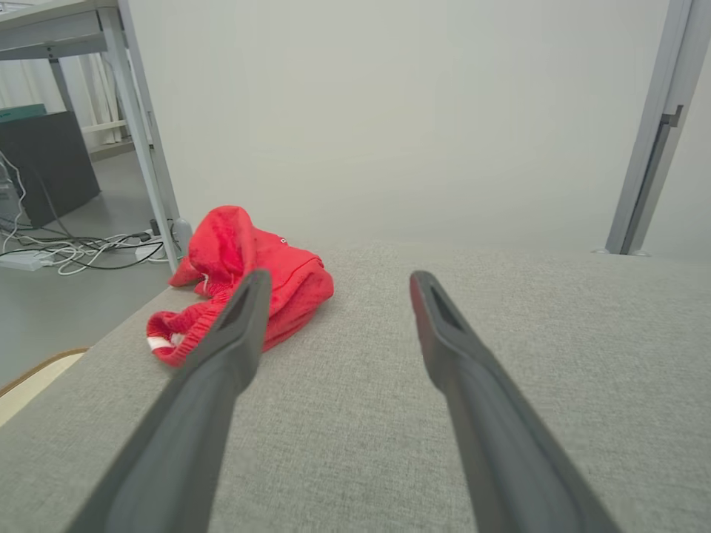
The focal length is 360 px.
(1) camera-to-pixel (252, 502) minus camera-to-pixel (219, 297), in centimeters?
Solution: Approximately -10.3 centimetres
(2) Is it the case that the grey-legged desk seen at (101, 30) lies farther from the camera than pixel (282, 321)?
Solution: Yes
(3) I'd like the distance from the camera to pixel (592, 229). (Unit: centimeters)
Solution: Approximately 68.3 centimetres
